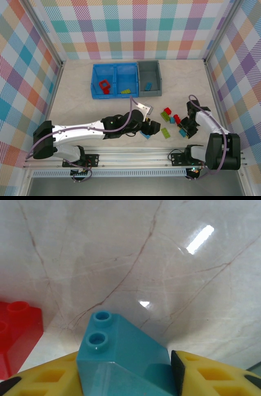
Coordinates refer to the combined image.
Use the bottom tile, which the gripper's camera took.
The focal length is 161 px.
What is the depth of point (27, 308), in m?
0.081
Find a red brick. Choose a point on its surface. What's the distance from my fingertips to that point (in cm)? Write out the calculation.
Where the fingertips would meet: pixel (131, 359), depth ≈ 9.3 cm
Red brick: pixel (17, 334), depth ≈ 7.1 cm
Ahead = object depth − fingertip depth = 7.1 − 9.3 = -2.2 cm
Right of the fingertips ≈ -5.2 cm
Down from the fingertips ≈ -1.9 cm
Distance = √(ahead² + right² + down²) = √((-2.2)² + (-5.2)² + (-1.9)²) = 6.0 cm
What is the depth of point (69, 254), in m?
0.073
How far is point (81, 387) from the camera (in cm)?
7.2
